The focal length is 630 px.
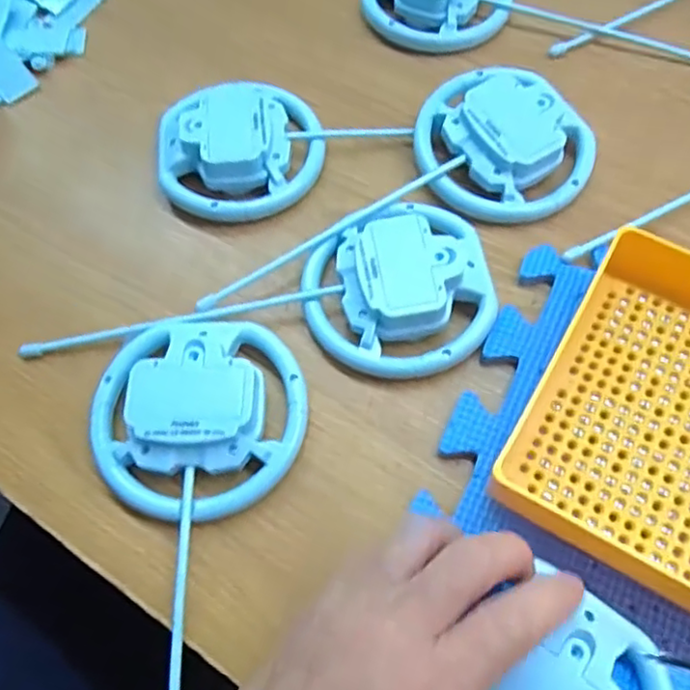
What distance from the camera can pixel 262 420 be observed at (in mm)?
308

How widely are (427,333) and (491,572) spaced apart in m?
0.14

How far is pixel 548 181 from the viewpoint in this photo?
0.38 m

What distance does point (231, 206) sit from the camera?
0.37 metres

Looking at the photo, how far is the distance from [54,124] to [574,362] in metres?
0.37

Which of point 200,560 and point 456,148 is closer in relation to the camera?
point 200,560

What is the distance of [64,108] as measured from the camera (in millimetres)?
441

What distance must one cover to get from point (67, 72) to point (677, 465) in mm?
455

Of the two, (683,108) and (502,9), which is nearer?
(683,108)

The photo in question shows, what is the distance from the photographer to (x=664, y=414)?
0.963 ft

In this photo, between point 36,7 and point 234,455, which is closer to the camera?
point 234,455

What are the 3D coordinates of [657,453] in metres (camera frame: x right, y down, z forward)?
(0.141, 0.049, 0.285)

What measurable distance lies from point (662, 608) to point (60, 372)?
0.31 metres

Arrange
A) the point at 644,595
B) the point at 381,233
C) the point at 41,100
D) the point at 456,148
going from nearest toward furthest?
the point at 644,595 < the point at 381,233 < the point at 456,148 < the point at 41,100

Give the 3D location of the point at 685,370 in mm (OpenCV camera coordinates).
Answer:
(163, 12, 304)

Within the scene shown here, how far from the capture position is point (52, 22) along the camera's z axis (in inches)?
18.31

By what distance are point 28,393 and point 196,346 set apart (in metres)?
0.10

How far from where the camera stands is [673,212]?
36.6cm

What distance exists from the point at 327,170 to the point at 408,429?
6.93 inches

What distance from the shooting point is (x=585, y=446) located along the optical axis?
0.945 ft

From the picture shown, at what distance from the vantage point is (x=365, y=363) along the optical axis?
12.66 inches

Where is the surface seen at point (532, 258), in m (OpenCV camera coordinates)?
(0.103, -0.048, 0.349)

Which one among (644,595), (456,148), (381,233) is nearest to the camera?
(644,595)
